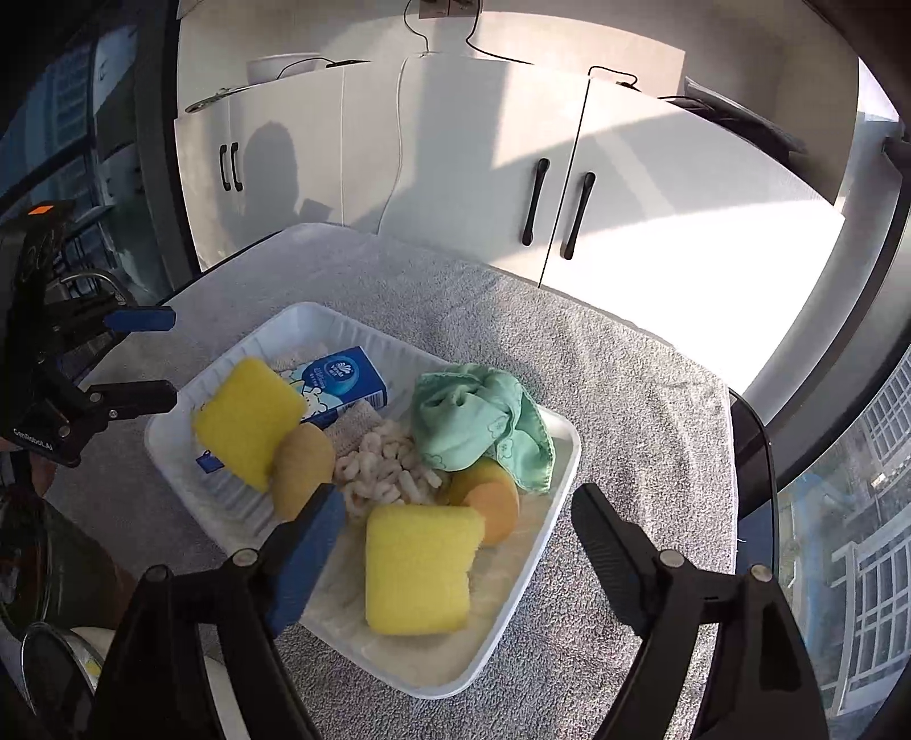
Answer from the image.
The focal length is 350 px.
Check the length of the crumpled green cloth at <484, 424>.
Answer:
around 3.5 inches
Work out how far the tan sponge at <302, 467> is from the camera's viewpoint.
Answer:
around 7.0 inches
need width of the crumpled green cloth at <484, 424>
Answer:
around 2.1 inches
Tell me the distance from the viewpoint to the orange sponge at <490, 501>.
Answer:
around 7.2 inches
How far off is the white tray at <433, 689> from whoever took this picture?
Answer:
around 4.6 inches
